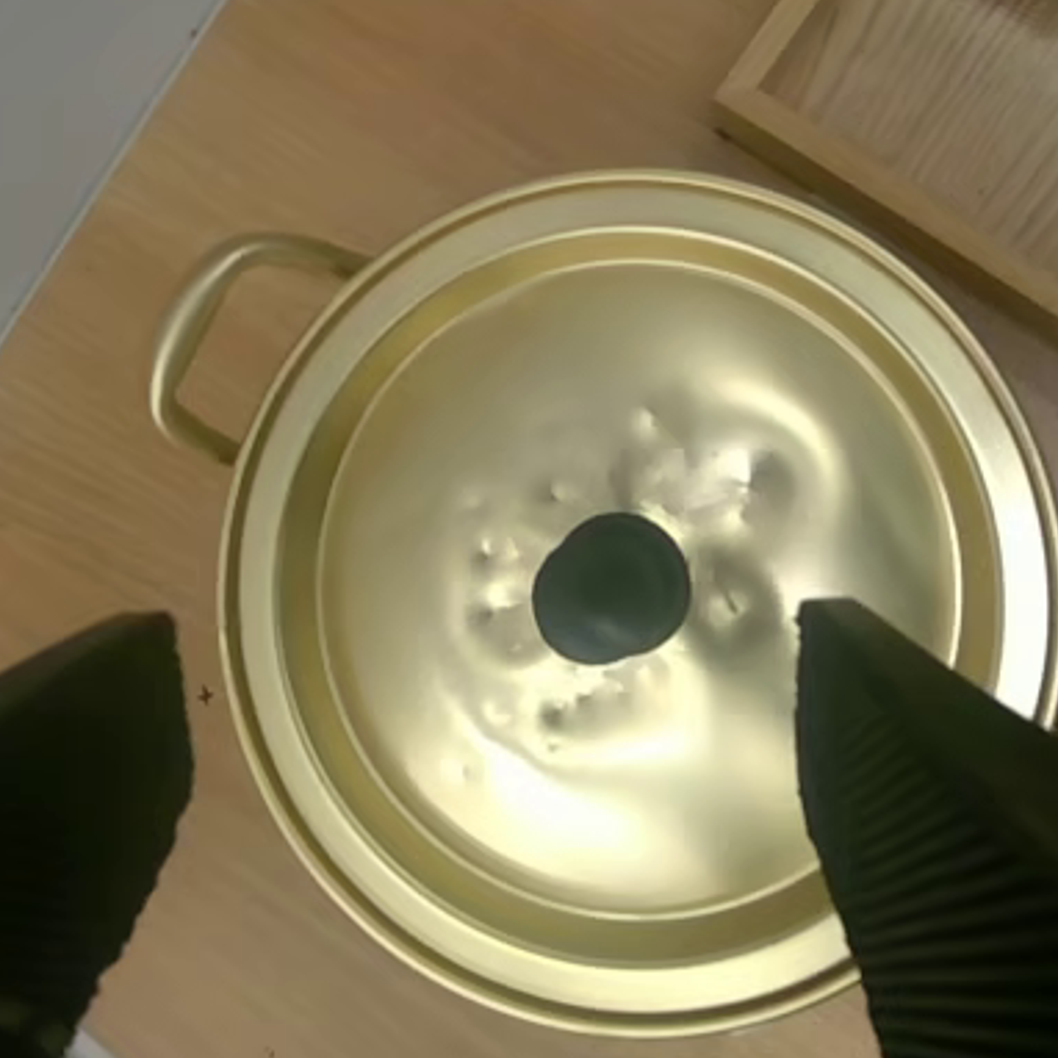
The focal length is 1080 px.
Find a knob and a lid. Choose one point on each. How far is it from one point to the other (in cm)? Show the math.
Knob: pixel (613, 585), depth: about 19.1 cm
Lid: pixel (763, 652), depth: about 21.1 cm
Difference across the image: about 3.3 cm
Depth difference = 21.1 - 19.1 = 2.0 cm
Total distance = sqrt(difference across the image^2 + depth difference^2) = sqrt(3.3^2 + 2.0^2) = 3.9 cm
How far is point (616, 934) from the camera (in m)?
0.215
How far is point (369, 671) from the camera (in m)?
0.227
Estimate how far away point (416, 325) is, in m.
0.229
